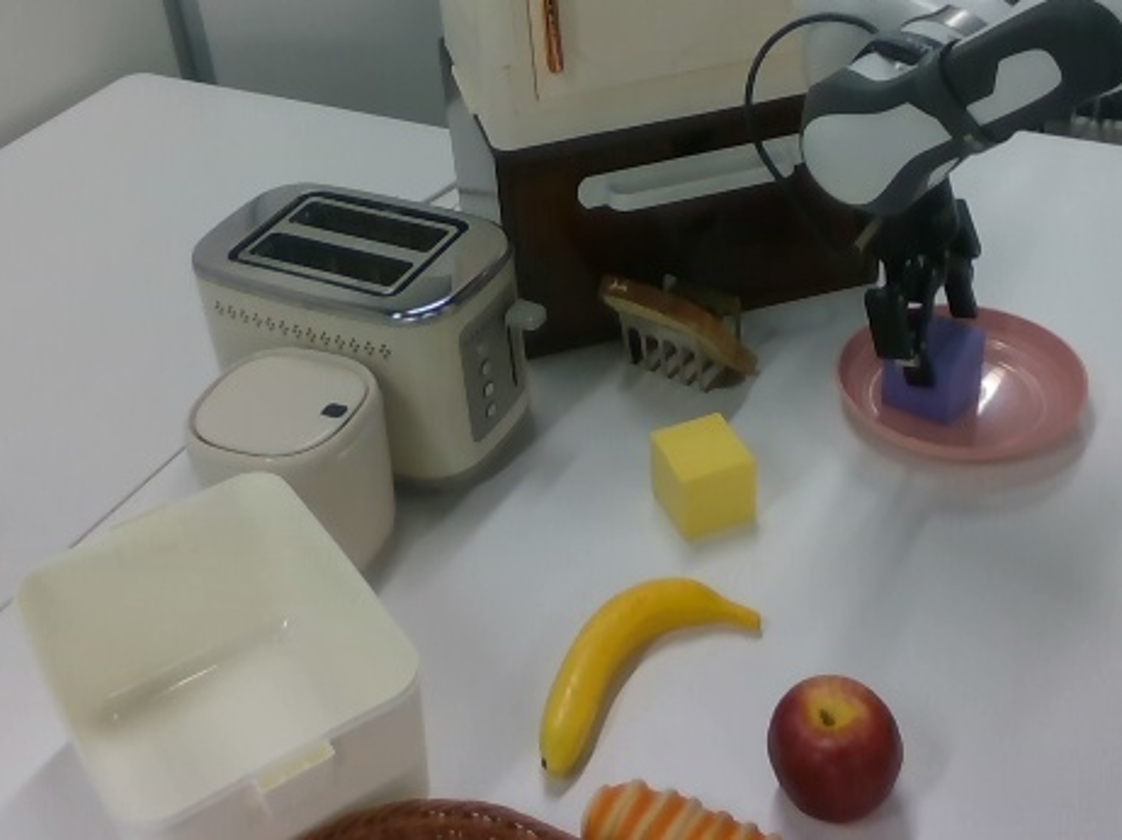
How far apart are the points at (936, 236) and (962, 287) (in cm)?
11.9
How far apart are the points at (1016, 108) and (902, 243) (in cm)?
28.3
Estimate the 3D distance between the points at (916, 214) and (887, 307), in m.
0.073
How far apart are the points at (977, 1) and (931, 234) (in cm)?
19.9
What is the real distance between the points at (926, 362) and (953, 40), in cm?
29.9
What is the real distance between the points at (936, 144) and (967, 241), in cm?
33.0
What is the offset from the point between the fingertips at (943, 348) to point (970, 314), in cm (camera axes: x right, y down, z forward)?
2.8, -2.7, 2.2
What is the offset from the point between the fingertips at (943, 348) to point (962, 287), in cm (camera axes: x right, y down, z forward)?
1.8, -4.9, 0.9
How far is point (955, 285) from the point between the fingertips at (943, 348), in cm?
5.4
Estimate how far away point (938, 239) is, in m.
1.117
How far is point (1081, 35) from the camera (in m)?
0.796
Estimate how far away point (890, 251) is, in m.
1.127
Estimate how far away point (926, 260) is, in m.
1.150
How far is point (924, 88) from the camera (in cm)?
88.5
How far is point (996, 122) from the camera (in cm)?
86.1
